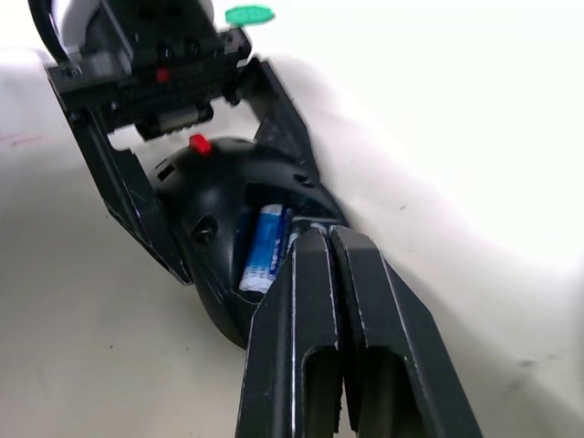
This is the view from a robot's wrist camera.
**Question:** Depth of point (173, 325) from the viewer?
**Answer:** 12 cm

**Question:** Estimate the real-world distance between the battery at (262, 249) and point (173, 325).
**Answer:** 4 cm

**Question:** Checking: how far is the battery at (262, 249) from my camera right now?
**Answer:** 12 cm

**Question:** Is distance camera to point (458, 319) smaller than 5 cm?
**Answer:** no

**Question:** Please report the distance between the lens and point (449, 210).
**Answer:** 16 cm

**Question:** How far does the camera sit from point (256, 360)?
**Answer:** 6 cm

